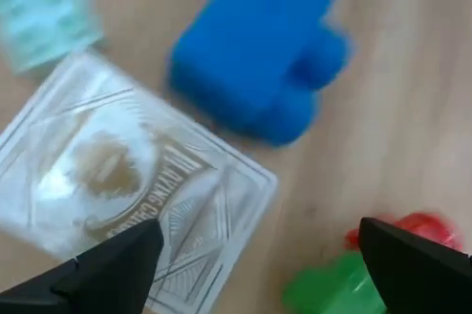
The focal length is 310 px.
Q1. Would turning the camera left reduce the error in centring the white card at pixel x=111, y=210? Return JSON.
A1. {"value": "yes"}

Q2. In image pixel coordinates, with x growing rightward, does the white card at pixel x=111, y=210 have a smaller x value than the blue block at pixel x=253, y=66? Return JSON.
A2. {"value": "yes"}

